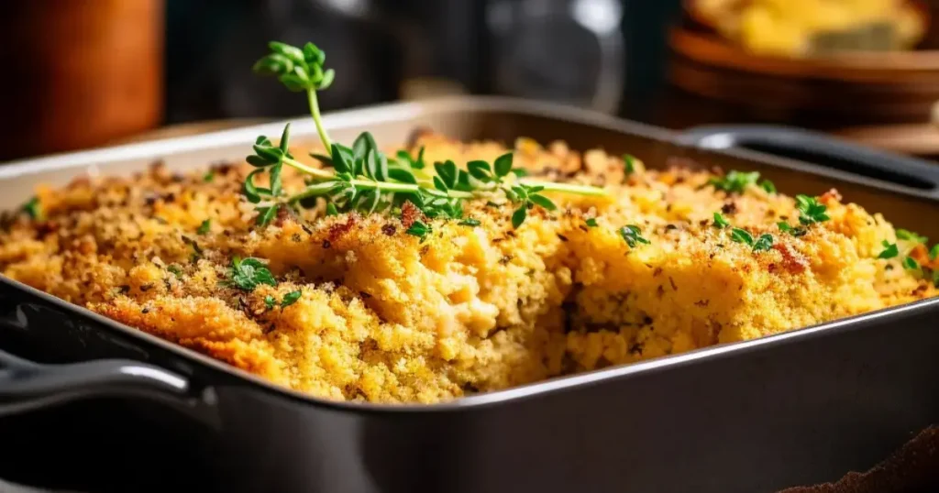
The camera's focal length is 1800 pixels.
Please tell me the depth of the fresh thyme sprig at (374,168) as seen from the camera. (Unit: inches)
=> 14.1
